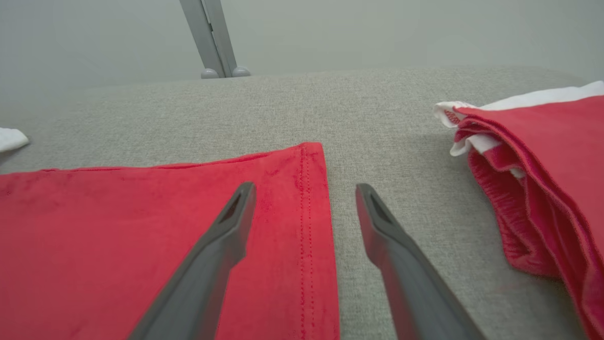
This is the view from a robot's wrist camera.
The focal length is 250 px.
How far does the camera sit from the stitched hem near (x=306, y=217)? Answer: 14.8 centimetres
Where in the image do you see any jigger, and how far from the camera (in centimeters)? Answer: The camera can't see the jigger from here.
